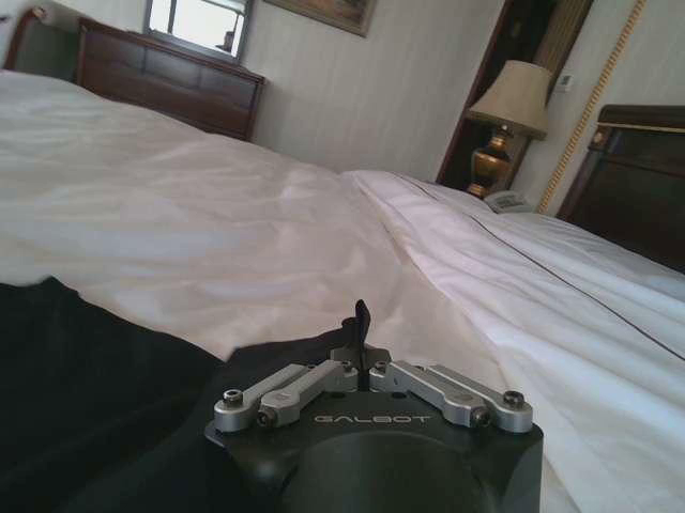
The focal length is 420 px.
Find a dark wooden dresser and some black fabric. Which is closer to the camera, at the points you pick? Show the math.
Dark wooden dresser: pixel (210, 93), depth ~ 266.2 cm
Black fabric: pixel (108, 398), depth ~ 26.1 cm
Compare the depths: 26.1 < 266.2
Closer: black fabric
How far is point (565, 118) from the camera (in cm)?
203.5
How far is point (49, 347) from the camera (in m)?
0.28
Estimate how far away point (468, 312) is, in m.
0.53
